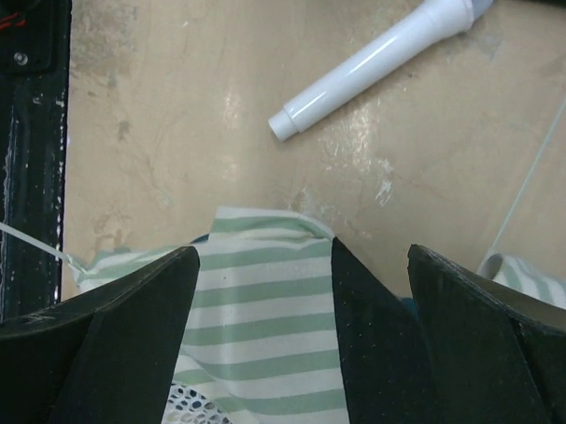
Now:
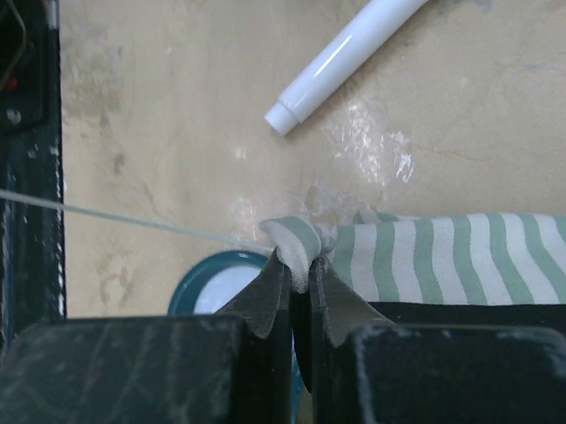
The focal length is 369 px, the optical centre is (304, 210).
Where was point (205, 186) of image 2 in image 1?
[203, 170]
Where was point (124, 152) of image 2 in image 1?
[130, 120]
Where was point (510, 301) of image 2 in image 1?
hidden
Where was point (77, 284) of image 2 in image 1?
[74, 236]
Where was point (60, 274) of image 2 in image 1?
[58, 224]
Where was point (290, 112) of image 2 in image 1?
[292, 121]
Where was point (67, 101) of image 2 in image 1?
[76, 52]
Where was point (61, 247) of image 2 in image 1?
[60, 200]
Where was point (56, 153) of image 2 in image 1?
[61, 105]
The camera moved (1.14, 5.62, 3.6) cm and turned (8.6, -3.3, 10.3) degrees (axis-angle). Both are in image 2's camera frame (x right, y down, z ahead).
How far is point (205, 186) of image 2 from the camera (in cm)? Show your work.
In image 1: (203, 170)
Lens distortion: small
Without the rotation = (203, 170) rotated by (-8.6, 3.3, -10.3) degrees = (225, 242)
Parallax in y = 242 - 186 = 56 px
Pixels from centre = 242 - 210 = 32 px
Depth = (focal length × move down - pixels from centre × move ahead) / parallax = (369 × 5.62 - 32 × 3.6) / 56 = (2073.78 - 115.2) / 56 = 1958.58 / 56 = 35.0 cm
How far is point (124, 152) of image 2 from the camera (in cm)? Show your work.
In image 1: (130, 120)
Lens distortion: small
Without the rotation = (130, 120) rotated by (-8.6, 3.3, -10.3) degrees = (150, 207)
Parallax in y = 207 - 152 = 55 px
Pixels from centre = 207 - 210 = -3 px
Depth = (focal length × move down - pixels from centre × move ahead) / parallax = (369 × 5.62 - (-3) × 3.6) / 55 = (2073.78 - (-10.8)) / 55 = 2084.58 / 55 = 37.9 cm
